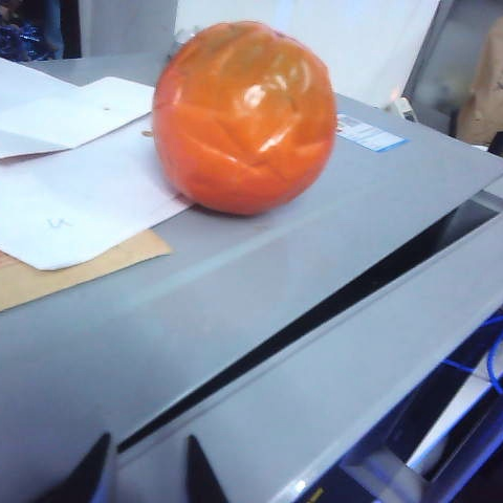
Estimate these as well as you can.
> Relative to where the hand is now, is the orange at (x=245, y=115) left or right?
right
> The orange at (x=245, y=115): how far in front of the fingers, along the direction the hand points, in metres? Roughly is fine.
0.10
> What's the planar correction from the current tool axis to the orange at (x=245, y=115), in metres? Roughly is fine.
right 0.03; up 0.04
